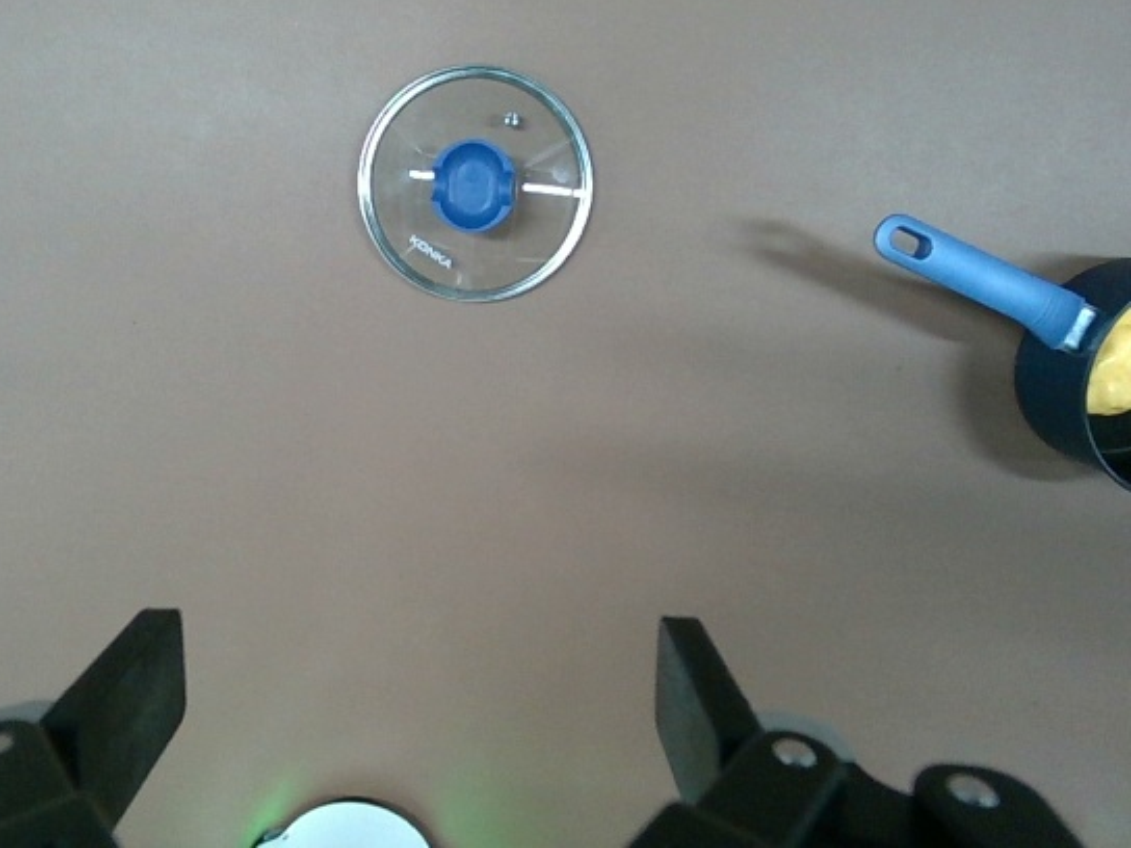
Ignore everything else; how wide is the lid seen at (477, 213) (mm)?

173 mm

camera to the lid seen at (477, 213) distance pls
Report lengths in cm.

54.5 cm

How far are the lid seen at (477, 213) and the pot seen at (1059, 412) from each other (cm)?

43.3 cm

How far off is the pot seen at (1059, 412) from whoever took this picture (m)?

0.562 m

